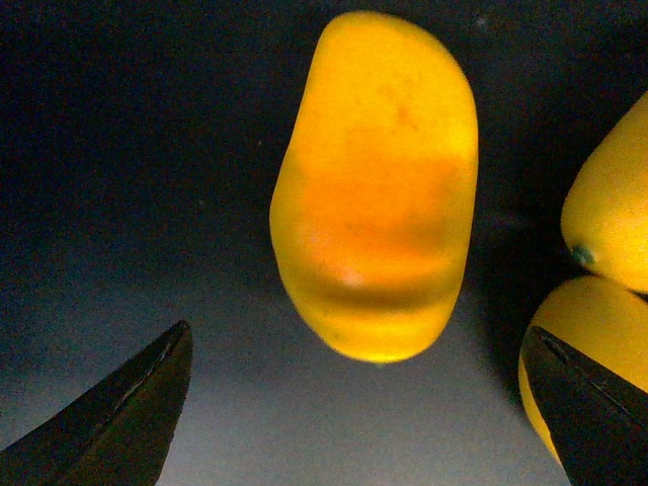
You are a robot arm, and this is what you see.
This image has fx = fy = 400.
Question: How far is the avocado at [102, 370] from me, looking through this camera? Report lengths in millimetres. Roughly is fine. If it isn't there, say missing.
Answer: missing

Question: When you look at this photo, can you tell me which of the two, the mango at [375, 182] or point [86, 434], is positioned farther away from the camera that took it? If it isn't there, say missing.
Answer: the mango at [375, 182]

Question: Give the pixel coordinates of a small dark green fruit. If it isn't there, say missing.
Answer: missing

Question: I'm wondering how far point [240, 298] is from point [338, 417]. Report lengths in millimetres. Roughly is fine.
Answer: approx. 60 mm

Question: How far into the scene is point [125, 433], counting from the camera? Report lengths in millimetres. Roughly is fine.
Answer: approx. 72 mm

